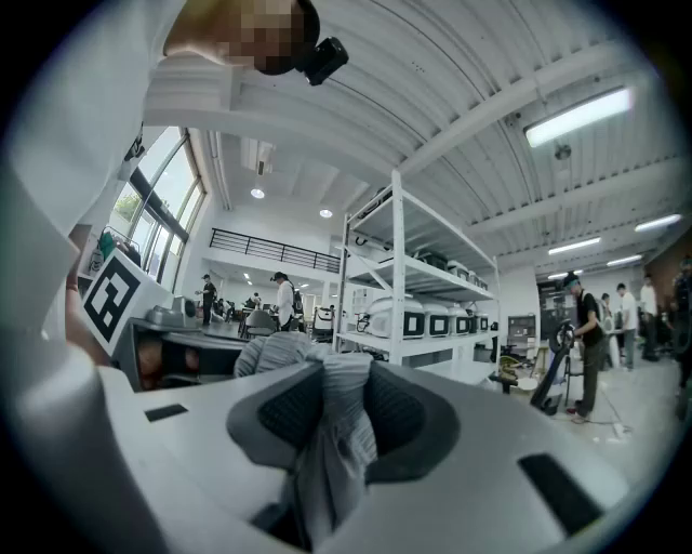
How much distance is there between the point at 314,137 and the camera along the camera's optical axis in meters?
1.206

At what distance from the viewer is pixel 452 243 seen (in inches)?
53.38

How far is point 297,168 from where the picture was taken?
412.3 centimetres

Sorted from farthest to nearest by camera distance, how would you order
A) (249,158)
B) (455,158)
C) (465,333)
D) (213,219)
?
(213,219) → (249,158) → (455,158) → (465,333)

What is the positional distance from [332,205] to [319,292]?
138.34 inches

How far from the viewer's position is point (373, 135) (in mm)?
1374

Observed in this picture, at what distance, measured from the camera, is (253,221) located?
5.787 m

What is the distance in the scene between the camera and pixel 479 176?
61.69 inches

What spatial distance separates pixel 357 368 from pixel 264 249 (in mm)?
6750

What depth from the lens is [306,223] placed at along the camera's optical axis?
6.527 meters

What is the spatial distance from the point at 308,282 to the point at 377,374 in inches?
261.80

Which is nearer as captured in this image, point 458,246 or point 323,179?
point 458,246

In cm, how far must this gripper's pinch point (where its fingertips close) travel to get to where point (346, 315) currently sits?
531.2

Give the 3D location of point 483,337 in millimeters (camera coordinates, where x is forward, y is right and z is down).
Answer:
(1171, 1221, 524)

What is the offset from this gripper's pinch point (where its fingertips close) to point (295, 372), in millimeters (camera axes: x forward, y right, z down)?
(-26, -22, -1)

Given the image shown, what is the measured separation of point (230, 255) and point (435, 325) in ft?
21.961

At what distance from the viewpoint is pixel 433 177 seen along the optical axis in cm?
179.1

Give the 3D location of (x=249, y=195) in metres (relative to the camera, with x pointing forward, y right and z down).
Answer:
(5.297, -3.765, -3.191)

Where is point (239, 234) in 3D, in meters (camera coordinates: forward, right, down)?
(5.479, -4.145, -1.704)

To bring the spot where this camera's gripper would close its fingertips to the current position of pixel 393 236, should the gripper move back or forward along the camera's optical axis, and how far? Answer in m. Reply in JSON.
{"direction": "forward", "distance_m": 1.271}

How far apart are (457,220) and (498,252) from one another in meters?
2.233

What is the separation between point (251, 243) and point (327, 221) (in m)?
3.169

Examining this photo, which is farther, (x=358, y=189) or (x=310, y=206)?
(x=310, y=206)

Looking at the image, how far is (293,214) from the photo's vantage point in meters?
6.213

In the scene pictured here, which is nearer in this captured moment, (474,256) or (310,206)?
(474,256)

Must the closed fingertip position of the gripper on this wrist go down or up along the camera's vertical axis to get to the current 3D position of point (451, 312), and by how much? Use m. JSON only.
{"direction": "down", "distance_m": 0.230}

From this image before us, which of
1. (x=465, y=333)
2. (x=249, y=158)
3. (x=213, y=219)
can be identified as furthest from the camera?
(x=213, y=219)
